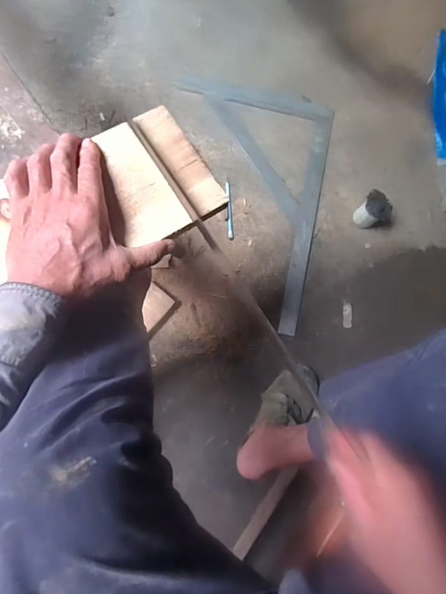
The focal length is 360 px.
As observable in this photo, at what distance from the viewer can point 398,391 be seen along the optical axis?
483 millimetres

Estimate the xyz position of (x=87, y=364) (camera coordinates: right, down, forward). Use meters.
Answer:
(-0.116, 0.057, 0.306)

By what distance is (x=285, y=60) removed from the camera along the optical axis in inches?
36.20

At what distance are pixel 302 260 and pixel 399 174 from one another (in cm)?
34.3

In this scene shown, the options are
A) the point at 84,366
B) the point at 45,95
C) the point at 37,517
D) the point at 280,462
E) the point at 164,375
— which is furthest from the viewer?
the point at 45,95

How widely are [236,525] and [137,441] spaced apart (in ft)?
2.11

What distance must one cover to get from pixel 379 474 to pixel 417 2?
1.26 metres

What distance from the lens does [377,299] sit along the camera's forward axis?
87.9 centimetres

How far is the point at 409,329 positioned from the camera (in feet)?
2.86

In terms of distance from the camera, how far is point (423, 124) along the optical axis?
927 mm

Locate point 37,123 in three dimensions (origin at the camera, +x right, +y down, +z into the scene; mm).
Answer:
(-199, -186, 385)

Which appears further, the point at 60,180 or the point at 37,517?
the point at 60,180

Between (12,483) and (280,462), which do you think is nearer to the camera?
(12,483)

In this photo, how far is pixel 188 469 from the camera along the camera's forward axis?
774 mm

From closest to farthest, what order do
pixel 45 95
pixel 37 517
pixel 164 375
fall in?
pixel 37 517 < pixel 164 375 < pixel 45 95

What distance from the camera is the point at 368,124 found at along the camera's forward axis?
92.2cm

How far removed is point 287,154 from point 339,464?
31.84 inches

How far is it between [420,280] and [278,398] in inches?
19.21

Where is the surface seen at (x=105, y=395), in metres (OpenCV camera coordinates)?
(-0.091, 0.076, 0.277)

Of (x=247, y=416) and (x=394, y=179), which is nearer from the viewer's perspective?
(x=247, y=416)

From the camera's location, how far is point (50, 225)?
1.014 ft

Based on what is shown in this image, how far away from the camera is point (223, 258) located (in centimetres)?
86.2

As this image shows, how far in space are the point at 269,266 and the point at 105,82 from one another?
2.052ft
